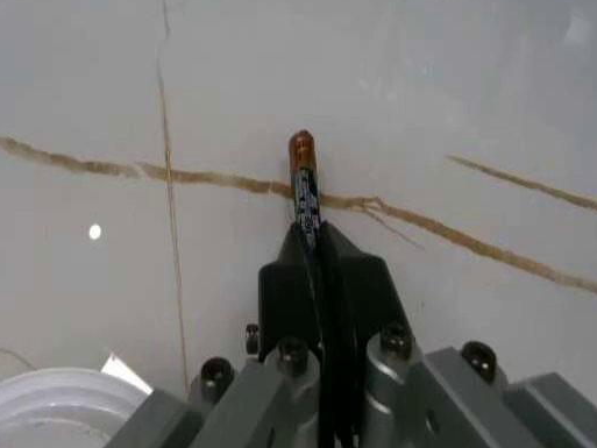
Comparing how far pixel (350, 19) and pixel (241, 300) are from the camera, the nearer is pixel (241, 300).
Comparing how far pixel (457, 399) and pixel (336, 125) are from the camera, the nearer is pixel (457, 399).
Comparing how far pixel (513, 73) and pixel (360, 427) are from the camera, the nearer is pixel (360, 427).
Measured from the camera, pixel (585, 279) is 12.1 centimetres away.
